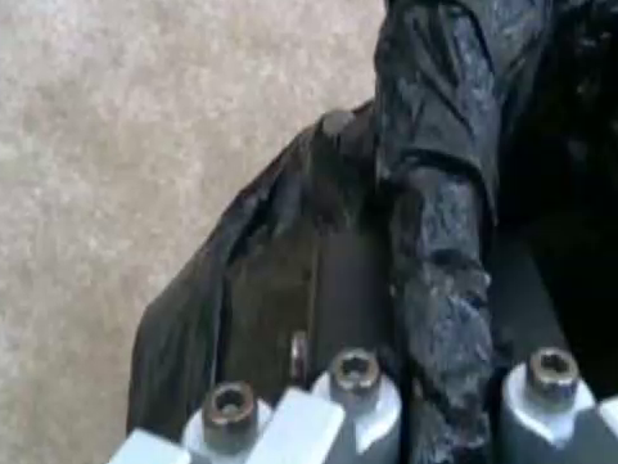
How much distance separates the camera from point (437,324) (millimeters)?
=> Roughly 92 mm.
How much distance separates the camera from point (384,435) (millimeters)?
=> Roughly 85 mm.
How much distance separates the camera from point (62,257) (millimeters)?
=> Roughly 453 mm.
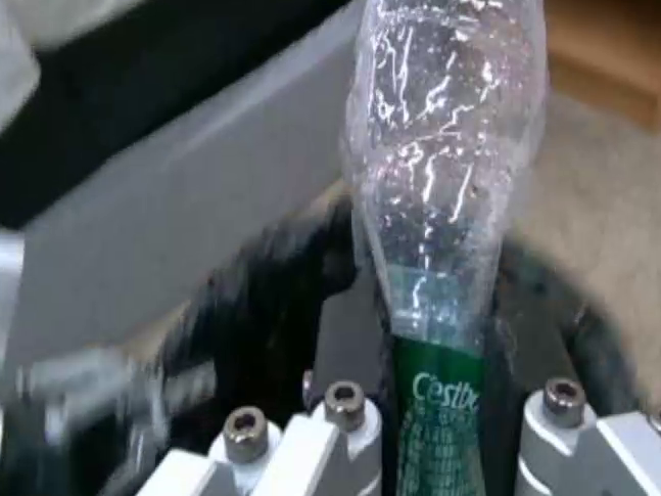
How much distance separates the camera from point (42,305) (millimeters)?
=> Roughly 656 mm.
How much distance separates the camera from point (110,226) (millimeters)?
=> Roughly 667 mm.
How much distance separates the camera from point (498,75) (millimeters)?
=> Roughly 119 mm.
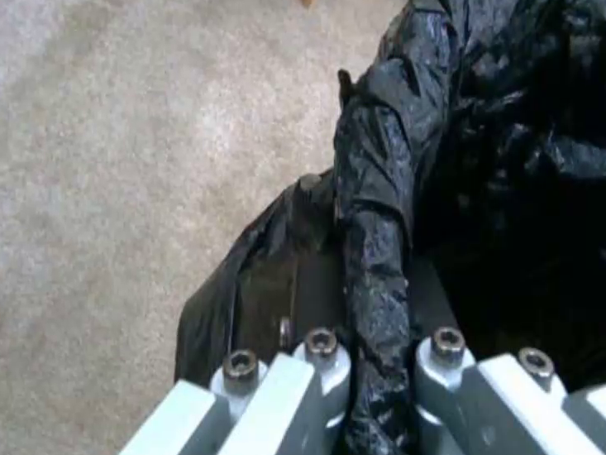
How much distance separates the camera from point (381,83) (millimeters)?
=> Roughly 121 mm.
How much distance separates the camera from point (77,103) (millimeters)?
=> Roughly 496 mm.
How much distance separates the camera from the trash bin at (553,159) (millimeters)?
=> Roughly 180 mm.
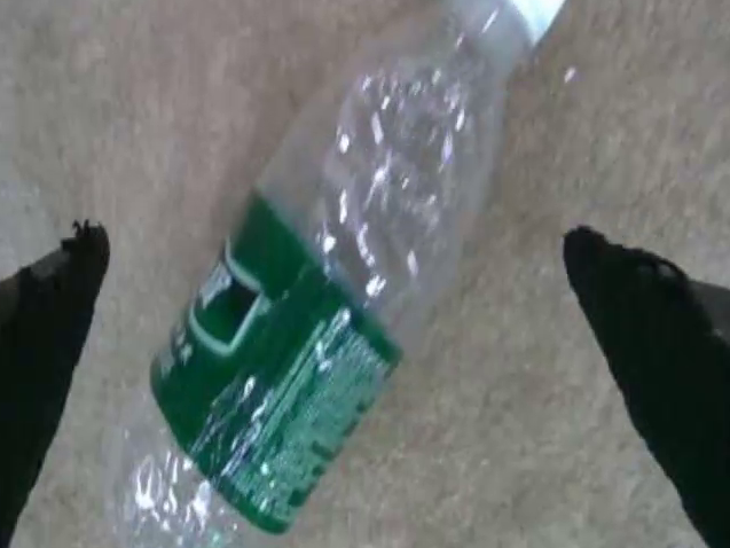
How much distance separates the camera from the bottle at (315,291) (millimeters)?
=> Roughly 154 mm.
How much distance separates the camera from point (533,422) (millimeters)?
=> Roughly 220 mm.
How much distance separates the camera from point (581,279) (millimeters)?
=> Roughly 125 mm.
